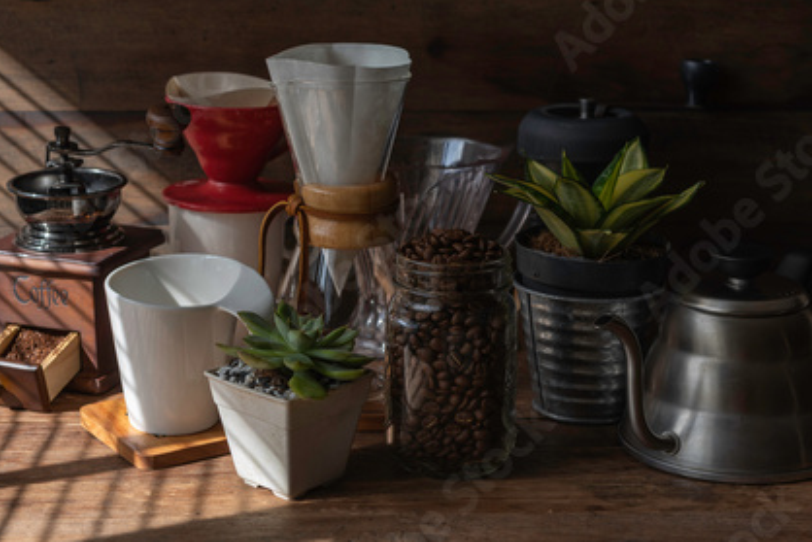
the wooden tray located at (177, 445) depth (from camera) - 41.6 in
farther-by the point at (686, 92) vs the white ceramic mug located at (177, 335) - 8.9 in
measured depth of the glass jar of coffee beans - 40.1 in
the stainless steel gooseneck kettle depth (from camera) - 40.1 in
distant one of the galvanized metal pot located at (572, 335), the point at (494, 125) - The point at (494, 125)
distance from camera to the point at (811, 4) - 49.3 in
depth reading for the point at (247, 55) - 49.4 in
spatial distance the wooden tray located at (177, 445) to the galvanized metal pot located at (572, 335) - 9.9 in
